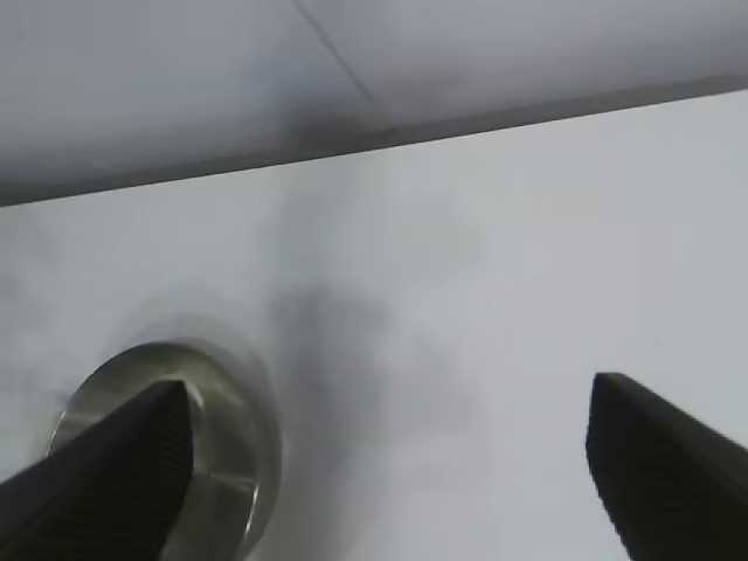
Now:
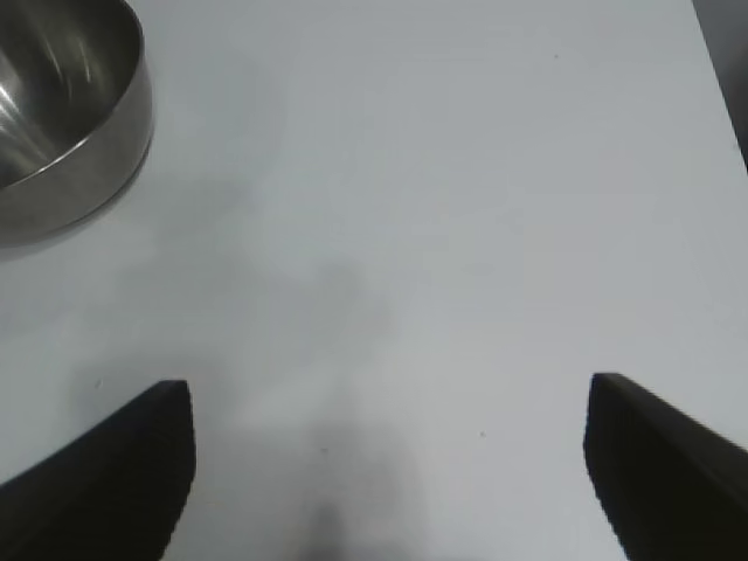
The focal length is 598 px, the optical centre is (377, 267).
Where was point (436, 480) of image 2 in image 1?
out of view
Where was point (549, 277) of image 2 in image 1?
out of view
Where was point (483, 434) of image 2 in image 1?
out of view
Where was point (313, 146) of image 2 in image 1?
[441, 526]
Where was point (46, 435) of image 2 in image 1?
out of view
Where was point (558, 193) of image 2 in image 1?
out of view
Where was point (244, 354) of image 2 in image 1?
out of view
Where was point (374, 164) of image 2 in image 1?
out of view
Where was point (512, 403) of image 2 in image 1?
out of view
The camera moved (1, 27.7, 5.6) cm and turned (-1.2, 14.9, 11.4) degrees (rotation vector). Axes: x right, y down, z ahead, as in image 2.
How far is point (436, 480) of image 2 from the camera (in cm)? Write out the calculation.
In image 1: out of view, so can't triangulate
Depth: about 30.1 cm
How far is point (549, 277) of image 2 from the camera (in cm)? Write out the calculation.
In image 1: out of view, so can't triangulate
Depth: about 36.3 cm
